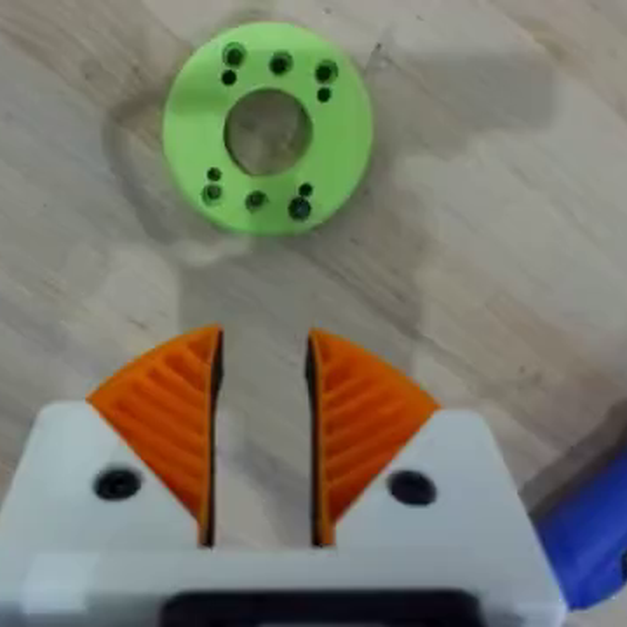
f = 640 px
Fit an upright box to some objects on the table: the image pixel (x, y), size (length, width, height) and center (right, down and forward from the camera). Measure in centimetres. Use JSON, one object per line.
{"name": "green ring", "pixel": [239, 61], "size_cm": [8.5, 8.4, 2.1], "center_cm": [-2.0, -7.8, 27.3]}

